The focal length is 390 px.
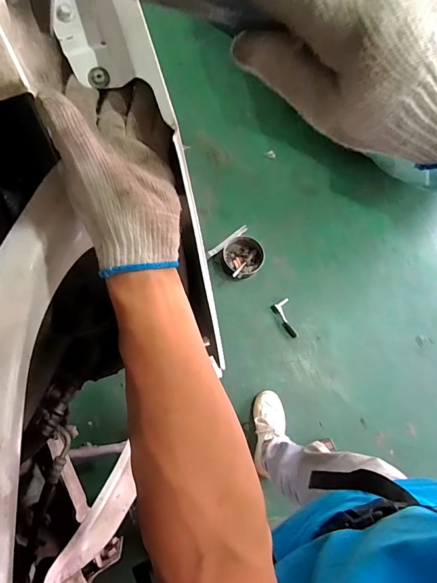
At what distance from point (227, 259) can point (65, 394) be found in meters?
1.031

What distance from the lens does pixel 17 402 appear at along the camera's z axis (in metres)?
0.297

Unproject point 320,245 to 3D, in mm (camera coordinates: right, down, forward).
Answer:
(429, -198, 1710)

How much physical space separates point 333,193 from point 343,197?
0.154 feet

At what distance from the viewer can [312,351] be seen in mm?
1509

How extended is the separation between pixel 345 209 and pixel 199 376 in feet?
5.276

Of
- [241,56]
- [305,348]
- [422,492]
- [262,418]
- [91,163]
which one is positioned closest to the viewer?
[241,56]

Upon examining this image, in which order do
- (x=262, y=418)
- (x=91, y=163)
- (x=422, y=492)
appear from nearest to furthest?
(x=91, y=163)
(x=422, y=492)
(x=262, y=418)

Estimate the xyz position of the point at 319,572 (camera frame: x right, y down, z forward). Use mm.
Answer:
(84, 238, 338)

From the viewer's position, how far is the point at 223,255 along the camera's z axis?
5.010 feet

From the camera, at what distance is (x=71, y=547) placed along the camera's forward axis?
51.1cm

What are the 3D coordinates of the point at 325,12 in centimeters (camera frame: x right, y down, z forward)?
(4.6, -12.3, 17.5)

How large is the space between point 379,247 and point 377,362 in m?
0.485

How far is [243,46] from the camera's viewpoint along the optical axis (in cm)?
21.1

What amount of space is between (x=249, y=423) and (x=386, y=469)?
73.0 centimetres

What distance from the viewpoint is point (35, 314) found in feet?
1.041

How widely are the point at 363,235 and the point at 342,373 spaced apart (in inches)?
23.77

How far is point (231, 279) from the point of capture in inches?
60.99

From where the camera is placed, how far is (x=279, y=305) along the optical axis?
5.006ft

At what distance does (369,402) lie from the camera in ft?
4.876

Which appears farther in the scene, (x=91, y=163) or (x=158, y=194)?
(x=158, y=194)

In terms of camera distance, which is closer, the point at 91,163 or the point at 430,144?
the point at 430,144

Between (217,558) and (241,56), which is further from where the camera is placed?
(217,558)
